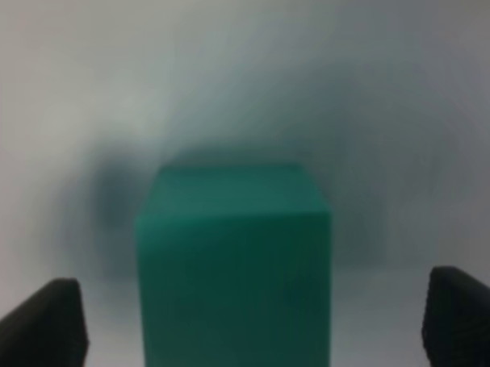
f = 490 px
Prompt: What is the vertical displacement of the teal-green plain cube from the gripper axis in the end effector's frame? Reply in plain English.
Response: The gripper's vertical error to the teal-green plain cube, expressed in its own frame, is 2.2 centimetres up.

